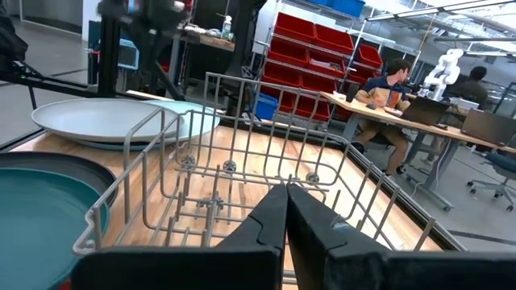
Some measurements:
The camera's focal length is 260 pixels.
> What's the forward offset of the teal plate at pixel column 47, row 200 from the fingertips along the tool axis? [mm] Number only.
135
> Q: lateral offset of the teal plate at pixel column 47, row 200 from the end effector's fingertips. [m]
0.230 to the left
